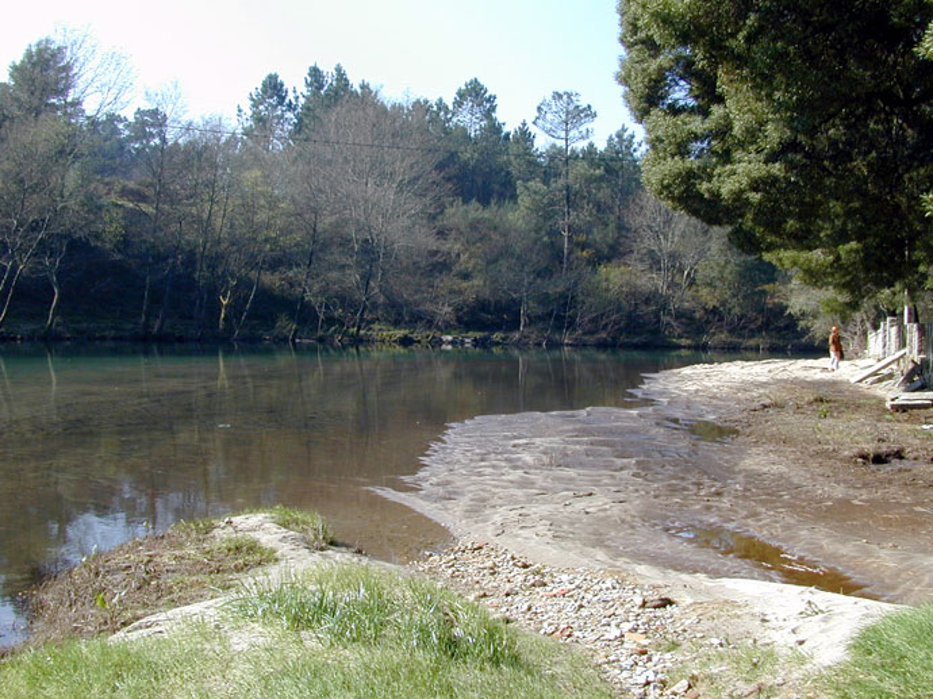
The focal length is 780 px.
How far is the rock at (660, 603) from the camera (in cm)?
627.0
